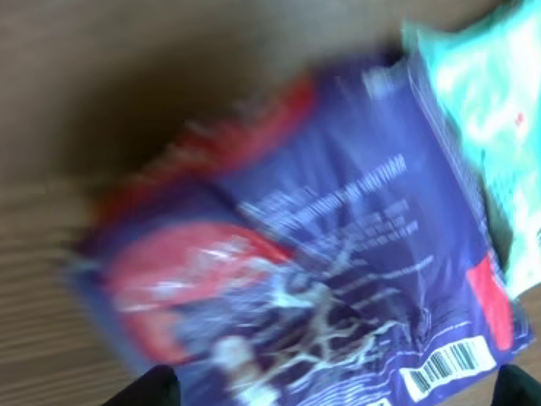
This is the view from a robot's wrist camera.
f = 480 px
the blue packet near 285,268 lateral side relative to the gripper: Left.
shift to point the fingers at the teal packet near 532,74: 7 centimetres right and 5 centimetres up.
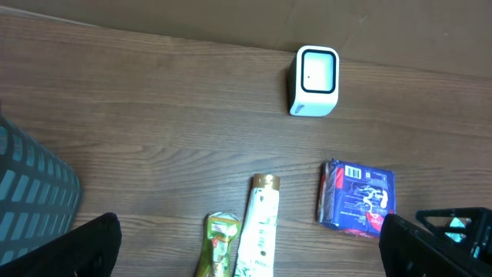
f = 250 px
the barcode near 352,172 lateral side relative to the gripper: Right.
